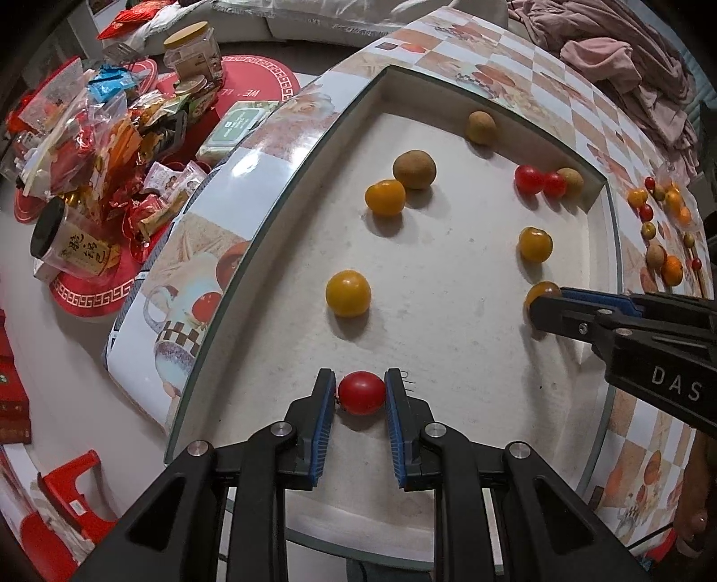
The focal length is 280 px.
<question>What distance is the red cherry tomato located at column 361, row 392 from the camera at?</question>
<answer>Relative to the camera, the red cherry tomato located at column 361, row 392 sits at a depth of 11.1 cm.</answer>
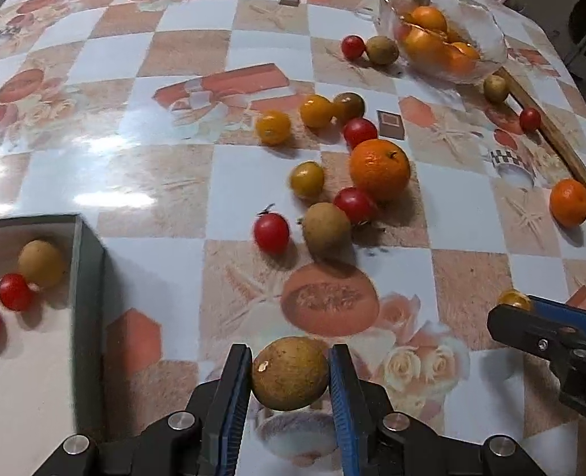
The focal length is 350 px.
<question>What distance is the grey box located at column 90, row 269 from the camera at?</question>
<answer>Relative to the camera, the grey box located at column 90, row 269 sits at a depth of 15.0 cm.</answer>
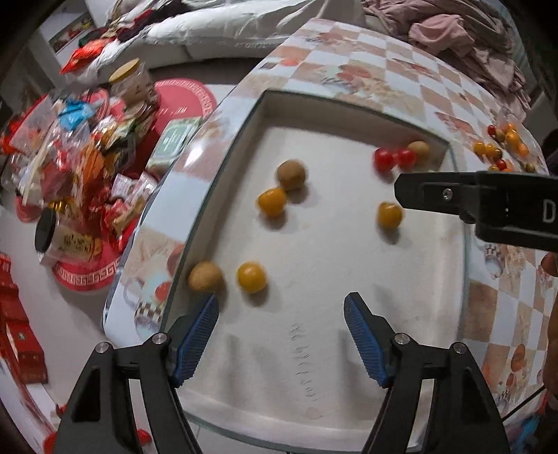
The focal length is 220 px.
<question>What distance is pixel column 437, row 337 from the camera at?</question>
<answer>Relative to the camera, pixel column 437, row 337 sits at a depth of 13.1 cm.</answer>
